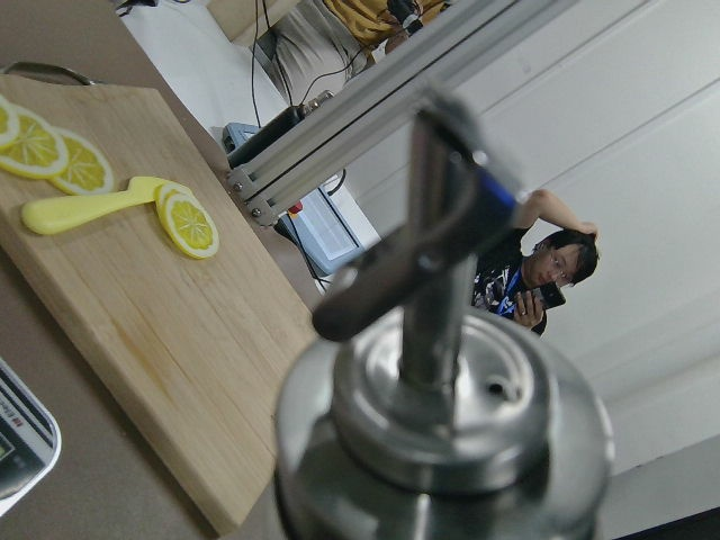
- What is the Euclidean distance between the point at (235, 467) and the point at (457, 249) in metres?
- 0.268m
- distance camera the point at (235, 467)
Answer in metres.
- 0.337m
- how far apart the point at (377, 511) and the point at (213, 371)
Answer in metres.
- 0.244m
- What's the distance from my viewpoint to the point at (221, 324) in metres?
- 0.401m
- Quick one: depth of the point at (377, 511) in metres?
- 0.149m
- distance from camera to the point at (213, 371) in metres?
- 0.367m
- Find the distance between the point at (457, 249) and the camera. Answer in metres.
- 0.129m
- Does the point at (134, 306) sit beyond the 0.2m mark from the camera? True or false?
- true
